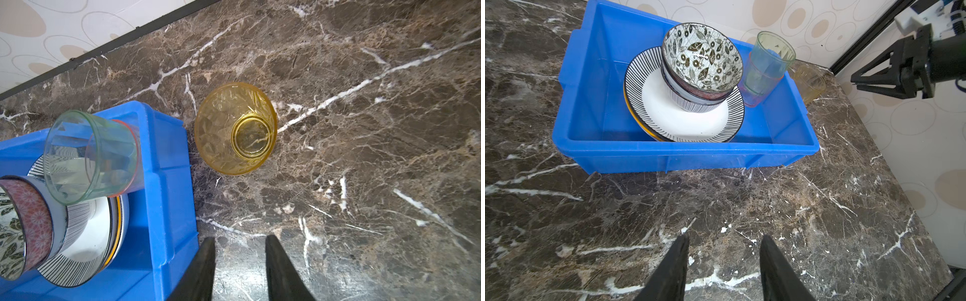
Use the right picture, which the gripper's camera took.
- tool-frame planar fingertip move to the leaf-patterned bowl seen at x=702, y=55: 1 inch to the left, then 4 inches up
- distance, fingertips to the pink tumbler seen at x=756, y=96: 13 inches
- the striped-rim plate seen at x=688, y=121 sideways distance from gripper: 2 inches to the left
